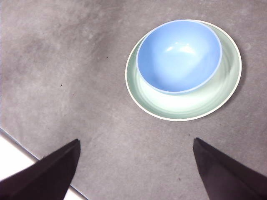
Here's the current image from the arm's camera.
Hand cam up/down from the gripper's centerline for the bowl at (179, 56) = up
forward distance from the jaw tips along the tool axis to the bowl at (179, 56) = 0.272 meters
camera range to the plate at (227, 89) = 0.309 meters
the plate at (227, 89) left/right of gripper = right
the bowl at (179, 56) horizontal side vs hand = right
